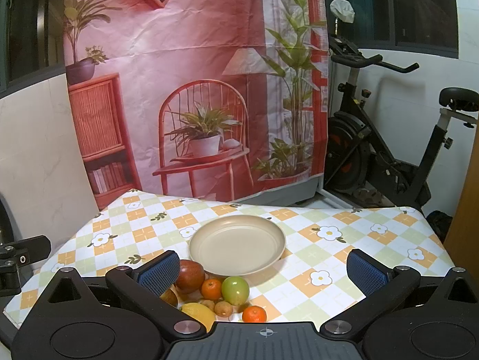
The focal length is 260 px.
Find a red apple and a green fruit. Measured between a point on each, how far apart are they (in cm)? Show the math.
Red apple: at (192, 276), depth ≈ 39.8 cm
Green fruit: at (236, 290), depth ≈ 38.2 cm
Offset in the image plane ≈ 7.7 cm
Depth offset = 39.8 − 38.2 = 1.6 cm
Distance = √(offset in the image plane² + depth offset²) = √(7.7² + 1.6²) = 7.9 cm
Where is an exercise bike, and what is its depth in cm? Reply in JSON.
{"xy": [360, 158], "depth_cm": 138.5}
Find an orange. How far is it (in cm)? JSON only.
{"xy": [253, 313], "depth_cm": 35.2}
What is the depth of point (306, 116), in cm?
132.1
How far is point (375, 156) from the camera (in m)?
1.32
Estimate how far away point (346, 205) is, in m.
1.46
